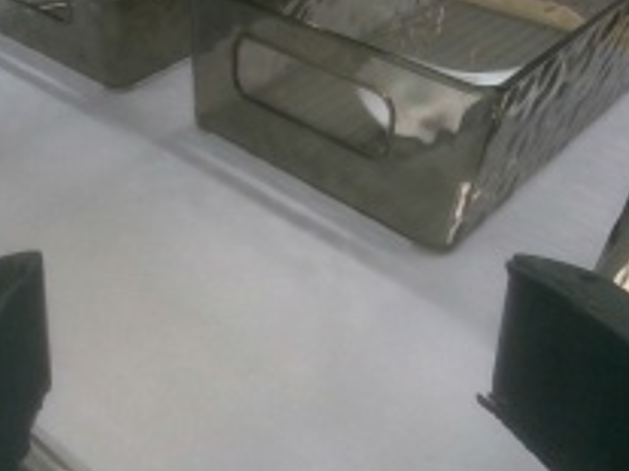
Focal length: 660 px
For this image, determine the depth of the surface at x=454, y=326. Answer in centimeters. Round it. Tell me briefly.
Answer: The distance between the lens and the surface at x=454, y=326 is 25 centimeters.
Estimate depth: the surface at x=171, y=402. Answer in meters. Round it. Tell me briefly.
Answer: From where the picture was taken, the surface at x=171, y=402 is about 0.21 meters away.
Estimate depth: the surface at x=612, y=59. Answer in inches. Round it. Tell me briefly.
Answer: Measured from the camera, the surface at x=612, y=59 is 13 inches away.
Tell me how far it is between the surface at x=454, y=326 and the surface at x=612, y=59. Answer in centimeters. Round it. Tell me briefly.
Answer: Measured point to point, the surface at x=454, y=326 and the surface at x=612, y=59 are 17 centimeters apart.
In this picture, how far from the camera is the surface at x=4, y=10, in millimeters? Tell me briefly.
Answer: The estimated depth of the surface at x=4, y=10 from the camera is 386 millimeters.
